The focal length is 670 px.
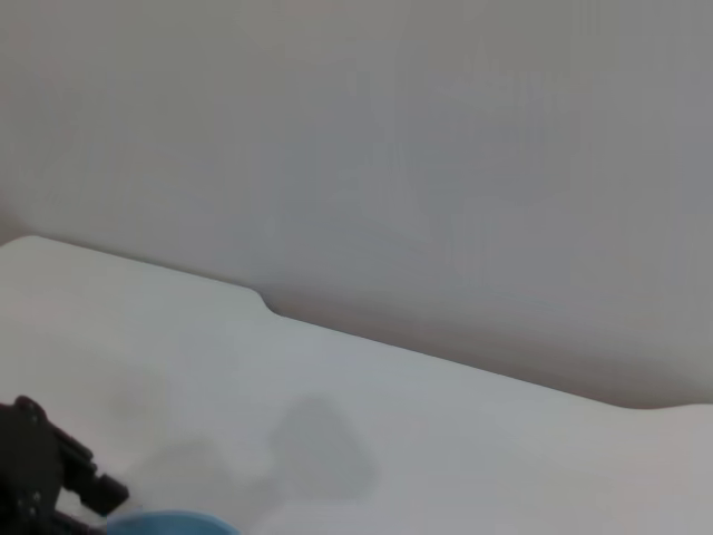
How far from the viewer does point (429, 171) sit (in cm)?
44.0

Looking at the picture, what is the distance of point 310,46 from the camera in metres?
0.42

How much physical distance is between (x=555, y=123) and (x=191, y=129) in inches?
10.95

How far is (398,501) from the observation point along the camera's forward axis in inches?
16.28

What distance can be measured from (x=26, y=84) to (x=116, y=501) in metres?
0.37

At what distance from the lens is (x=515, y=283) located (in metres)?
0.47

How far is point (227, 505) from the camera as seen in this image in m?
0.42

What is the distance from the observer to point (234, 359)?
0.54 m

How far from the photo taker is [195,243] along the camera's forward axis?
613 mm

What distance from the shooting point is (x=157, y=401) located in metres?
0.51

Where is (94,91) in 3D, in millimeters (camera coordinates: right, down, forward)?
(-218, -143, 550)

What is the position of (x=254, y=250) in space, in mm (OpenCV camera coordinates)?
(-94, -16, 578)

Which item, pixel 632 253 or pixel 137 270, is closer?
pixel 632 253

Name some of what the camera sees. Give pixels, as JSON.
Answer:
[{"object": "bowl", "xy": [168, 522]}]

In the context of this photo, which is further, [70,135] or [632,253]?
[70,135]

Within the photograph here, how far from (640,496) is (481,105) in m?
0.24

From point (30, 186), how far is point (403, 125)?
1.463 ft
